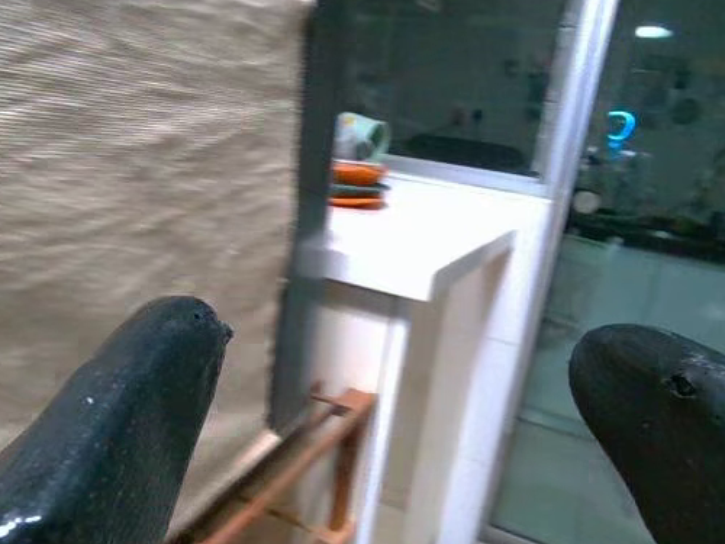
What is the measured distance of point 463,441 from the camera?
1101mm

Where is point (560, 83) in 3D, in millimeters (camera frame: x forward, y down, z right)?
(969, -310, 325)

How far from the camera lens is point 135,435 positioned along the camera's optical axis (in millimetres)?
66

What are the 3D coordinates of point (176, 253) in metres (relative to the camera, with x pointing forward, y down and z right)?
(0.308, -0.010, -0.099)

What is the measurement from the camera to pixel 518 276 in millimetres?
1025

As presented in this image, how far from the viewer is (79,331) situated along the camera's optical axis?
25.9cm

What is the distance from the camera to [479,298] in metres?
1.032

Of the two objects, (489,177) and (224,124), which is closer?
(224,124)

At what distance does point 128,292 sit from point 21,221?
6.7cm

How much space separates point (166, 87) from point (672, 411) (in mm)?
267

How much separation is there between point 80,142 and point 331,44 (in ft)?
0.782

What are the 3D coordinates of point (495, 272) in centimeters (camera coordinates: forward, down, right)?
(102.3, 0.0, 23.1)

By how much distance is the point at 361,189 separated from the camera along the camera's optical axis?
3.102 feet

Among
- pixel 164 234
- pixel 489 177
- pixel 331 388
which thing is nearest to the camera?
pixel 164 234

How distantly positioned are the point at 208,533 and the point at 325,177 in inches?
11.10

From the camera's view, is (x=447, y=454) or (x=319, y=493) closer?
(x=319, y=493)

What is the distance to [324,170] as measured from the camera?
464mm

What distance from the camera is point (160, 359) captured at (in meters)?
0.074

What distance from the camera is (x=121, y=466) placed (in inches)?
2.47

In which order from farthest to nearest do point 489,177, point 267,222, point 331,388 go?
point 489,177 > point 331,388 > point 267,222

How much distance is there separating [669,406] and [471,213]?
38.30 inches

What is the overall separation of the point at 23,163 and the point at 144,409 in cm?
19.3

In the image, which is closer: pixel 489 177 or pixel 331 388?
pixel 331 388
